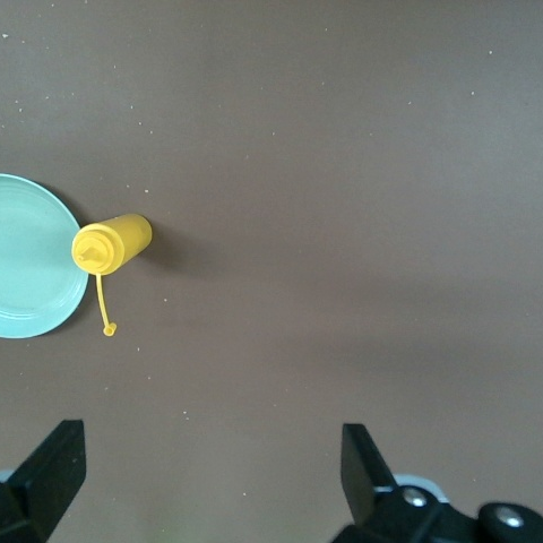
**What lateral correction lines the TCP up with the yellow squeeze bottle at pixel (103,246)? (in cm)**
For the yellow squeeze bottle at pixel (103,246): 11.4cm to the left.

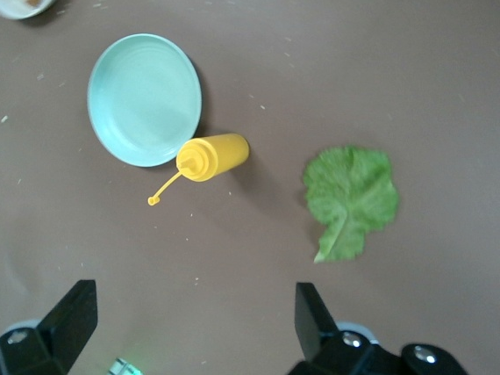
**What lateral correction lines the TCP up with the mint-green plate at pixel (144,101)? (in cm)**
For the mint-green plate at pixel (144,101): 10.8cm to the left.

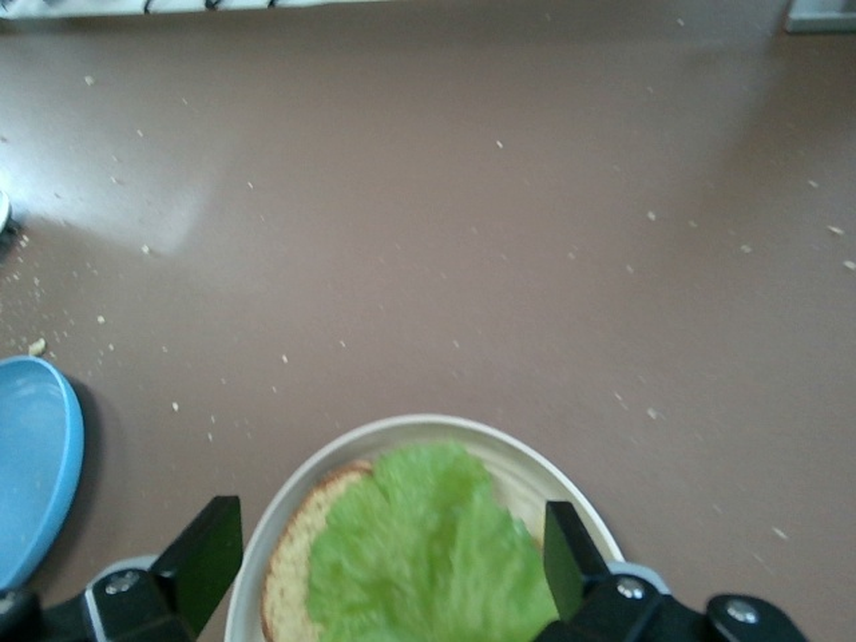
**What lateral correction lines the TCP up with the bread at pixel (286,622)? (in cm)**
For the bread at pixel (286,622): 5.9cm to the left.

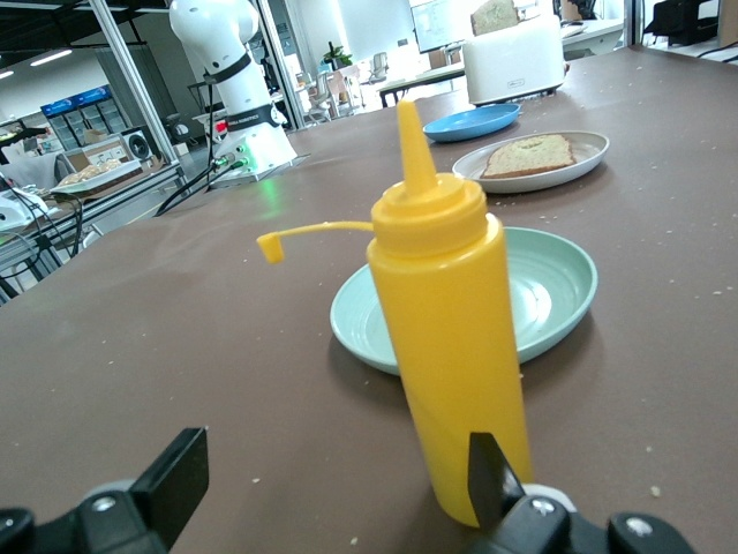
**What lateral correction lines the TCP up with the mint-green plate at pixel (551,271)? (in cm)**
For the mint-green plate at pixel (551,271): 15.4cm to the right.

